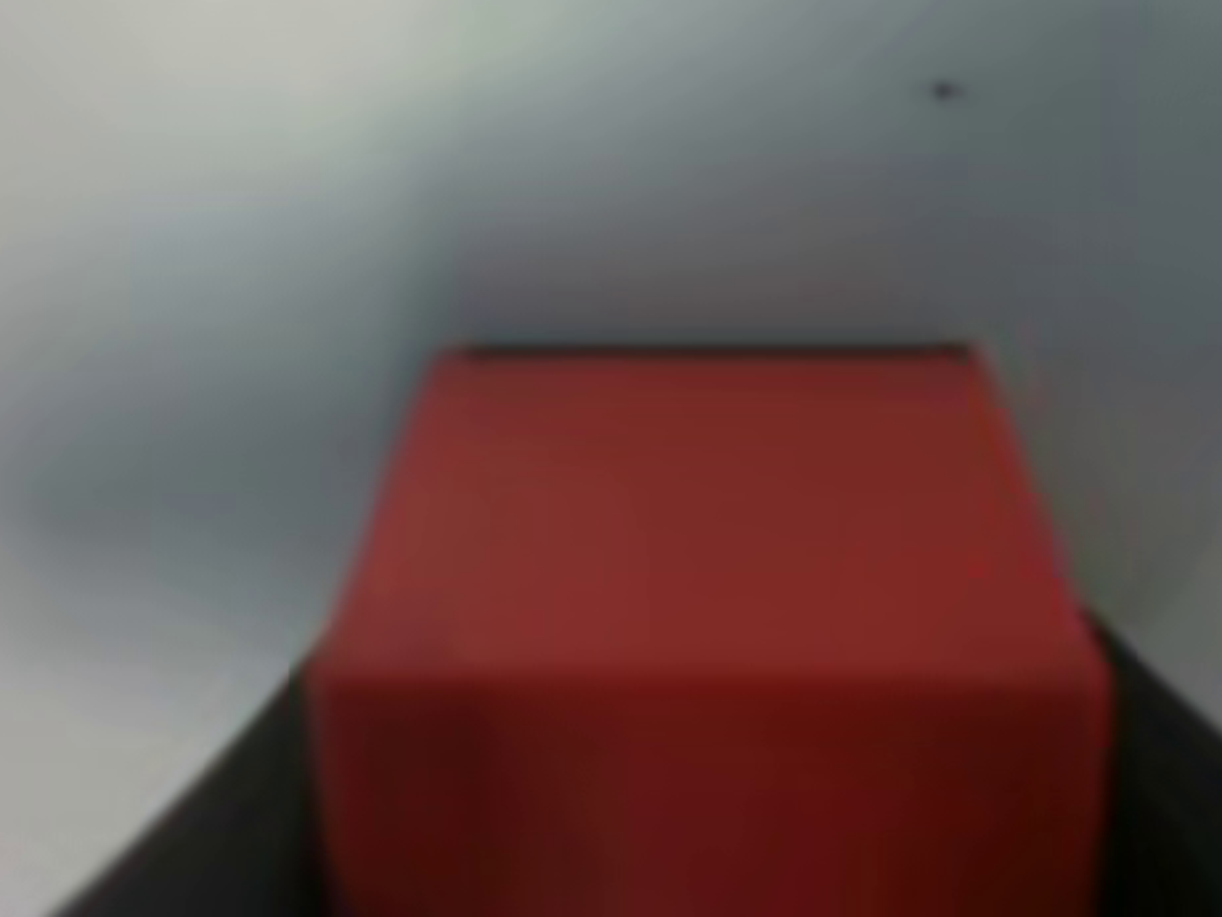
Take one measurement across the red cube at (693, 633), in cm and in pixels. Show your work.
Actual size ≈ 4.6 cm
Edge pixels: (327, 633), (1090, 633)
Size in the image = 1090 - 327 = 763 px
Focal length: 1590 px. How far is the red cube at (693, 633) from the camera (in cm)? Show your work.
Distance from the camera = focal length · actual size / size in the image = 1590 · 4.6 / 763 = 9.6 cm
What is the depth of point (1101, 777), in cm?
9.6
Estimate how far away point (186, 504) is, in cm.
12.8
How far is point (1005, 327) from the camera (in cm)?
11.8
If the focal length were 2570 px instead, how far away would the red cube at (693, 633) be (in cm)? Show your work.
Distance from the camera = focal length · actual size / size in the image = 2570 · 4.6 / 763 = 15.5 cm
